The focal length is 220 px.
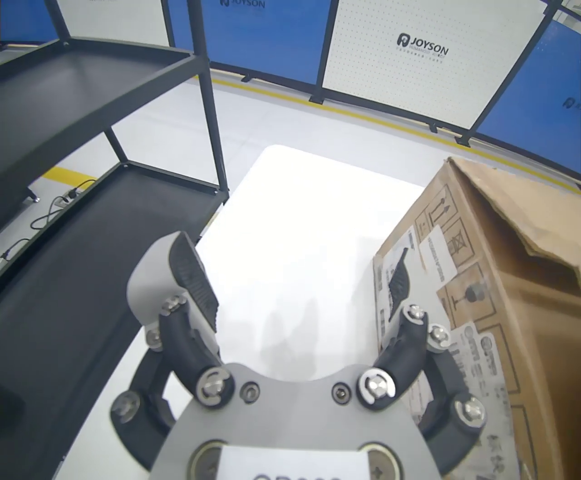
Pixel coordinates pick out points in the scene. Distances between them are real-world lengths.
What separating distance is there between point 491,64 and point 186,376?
251.7 centimetres

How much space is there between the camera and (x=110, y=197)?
24.13 inches

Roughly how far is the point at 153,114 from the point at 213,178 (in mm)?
908

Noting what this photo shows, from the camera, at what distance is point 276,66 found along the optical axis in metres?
1.977

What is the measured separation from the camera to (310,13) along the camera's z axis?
1.612m

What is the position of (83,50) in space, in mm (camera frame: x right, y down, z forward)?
(-441, -391, 394)

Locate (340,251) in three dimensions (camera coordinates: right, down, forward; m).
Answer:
(0.063, 0.016, 0.310)

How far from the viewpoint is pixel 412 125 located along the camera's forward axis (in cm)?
200.5

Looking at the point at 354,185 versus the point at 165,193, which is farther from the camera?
the point at 165,193

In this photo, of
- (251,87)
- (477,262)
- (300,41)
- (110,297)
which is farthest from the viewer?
(251,87)

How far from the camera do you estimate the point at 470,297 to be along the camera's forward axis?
0.133 metres

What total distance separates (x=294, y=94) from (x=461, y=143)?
1.670m

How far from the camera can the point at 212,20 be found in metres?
1.822

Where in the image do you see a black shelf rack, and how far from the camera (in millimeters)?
[90,91], 286 millimeters

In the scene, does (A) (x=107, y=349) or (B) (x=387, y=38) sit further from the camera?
(B) (x=387, y=38)

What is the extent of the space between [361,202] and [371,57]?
202.6 cm

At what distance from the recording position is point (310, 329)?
0.244 m

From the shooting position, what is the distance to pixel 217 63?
6.873 feet
